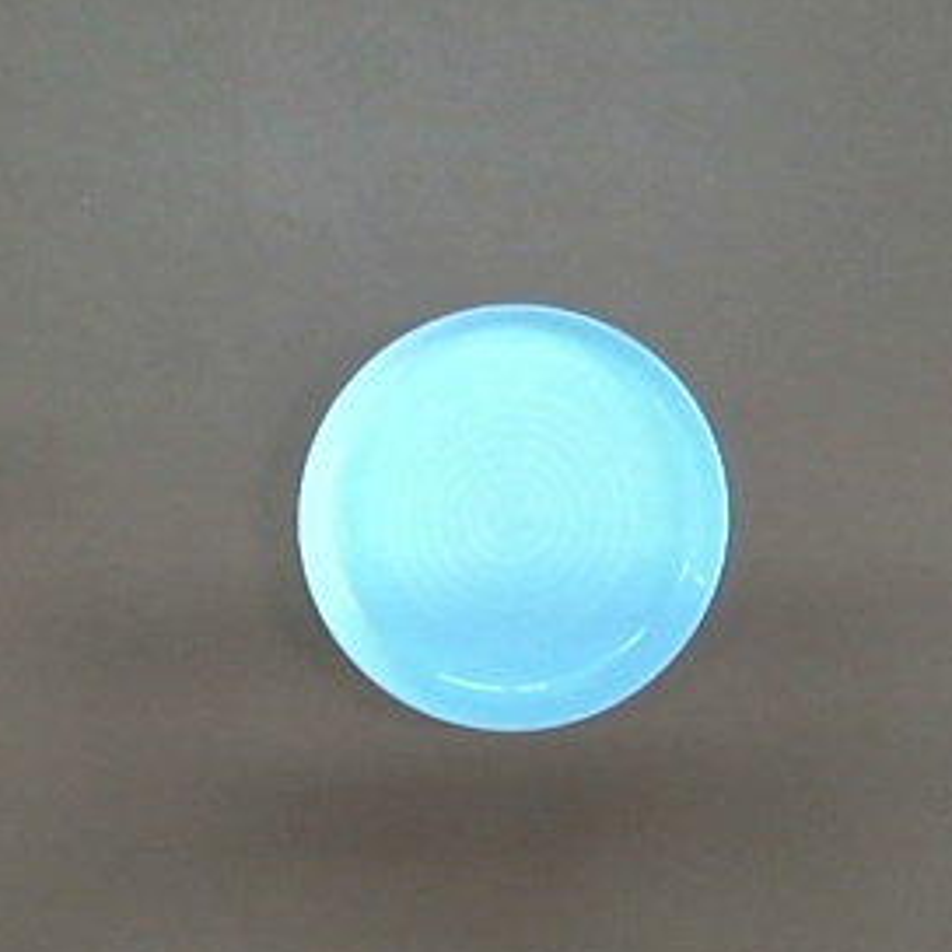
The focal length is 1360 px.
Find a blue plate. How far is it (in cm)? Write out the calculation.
Location: (512, 491)
Edge pixels: (299, 518), (726, 518)
Size in the image = 726 - 299 = 427 px
Real size ≈ 18.4 cm
Depth = focal length * real size / size in the image = 1360 * 18.4 / 427 = 58.6 cm
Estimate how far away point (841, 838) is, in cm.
62.8
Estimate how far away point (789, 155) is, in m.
0.57
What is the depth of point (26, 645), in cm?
61.1
